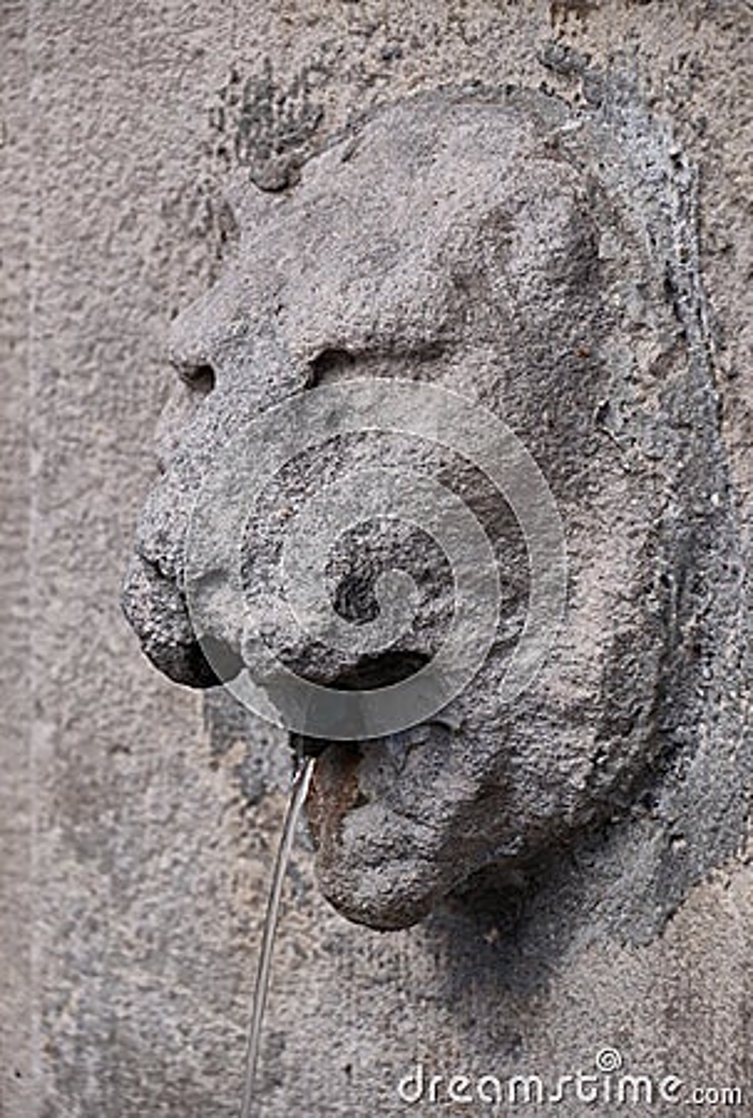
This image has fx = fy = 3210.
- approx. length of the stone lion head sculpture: 0.3 m
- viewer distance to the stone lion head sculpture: 1.2 m
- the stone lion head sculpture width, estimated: 0.2 m
